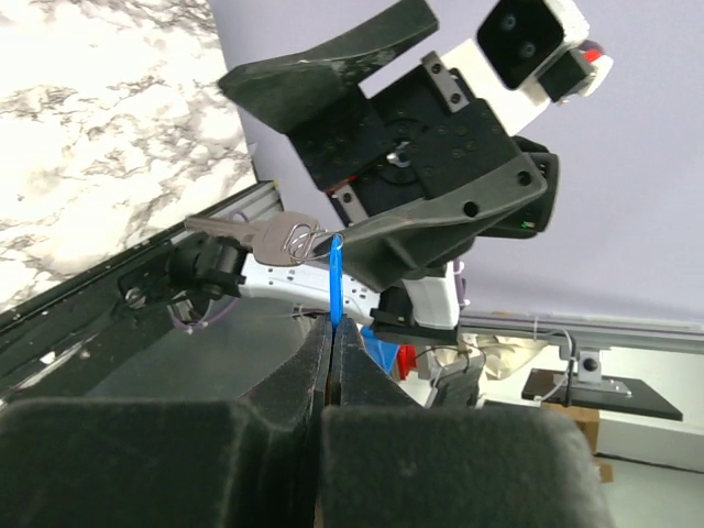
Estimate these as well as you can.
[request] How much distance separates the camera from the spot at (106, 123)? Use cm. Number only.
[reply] 57
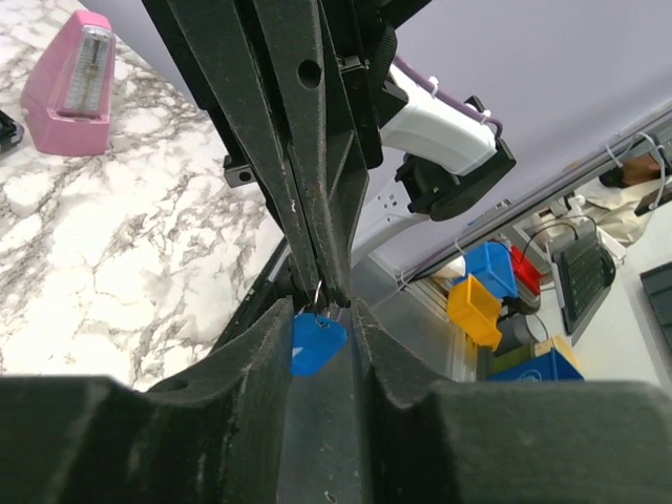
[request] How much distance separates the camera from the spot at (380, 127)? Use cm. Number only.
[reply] 32
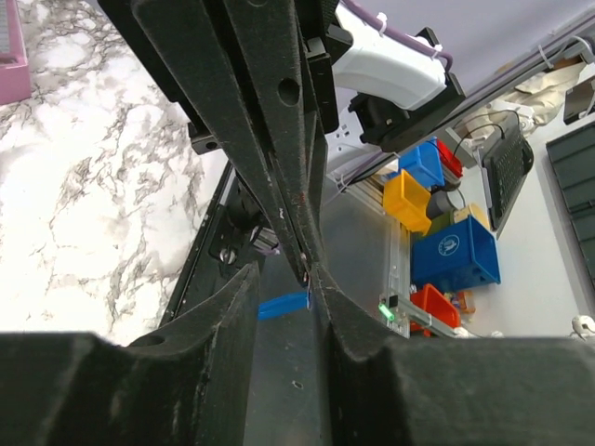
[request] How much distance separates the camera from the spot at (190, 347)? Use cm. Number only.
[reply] 7
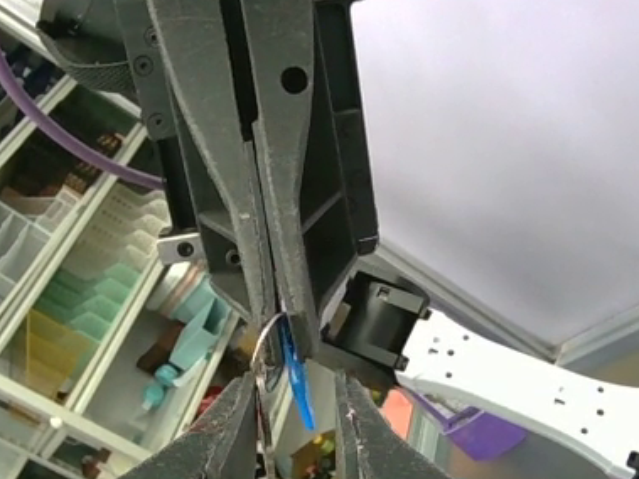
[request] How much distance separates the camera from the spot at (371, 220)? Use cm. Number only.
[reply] 23
